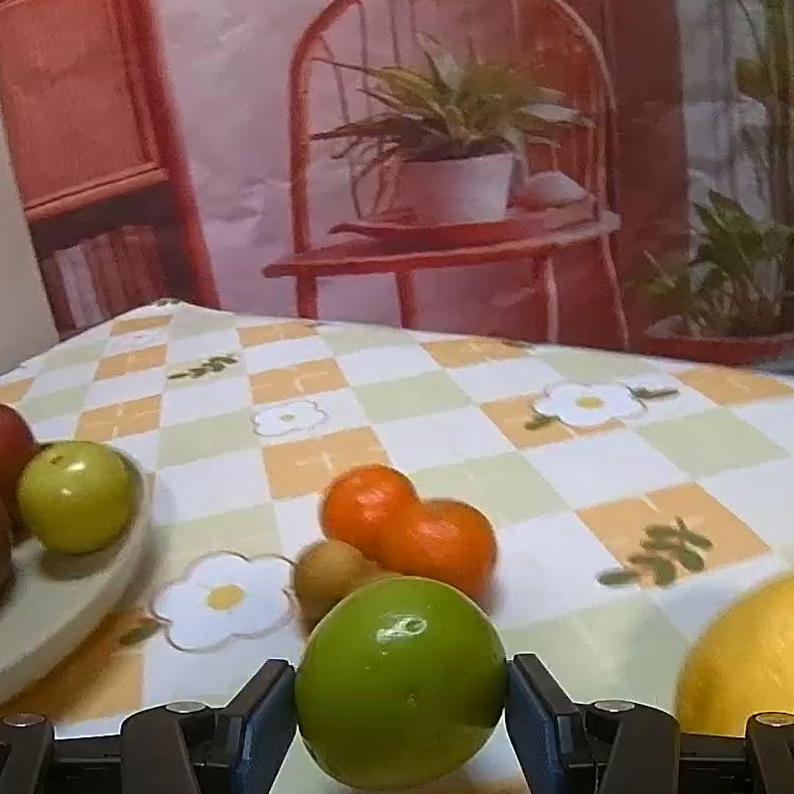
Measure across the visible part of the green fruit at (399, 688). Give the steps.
True span ≈ 4.1 cm
Endpoints: (390, 790), (410, 577)
Span in pixels = √((410 − 390)² + (790 − 577)²) = 214 px
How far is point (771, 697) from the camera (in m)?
0.135
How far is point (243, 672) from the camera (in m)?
0.228
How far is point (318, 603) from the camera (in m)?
0.235
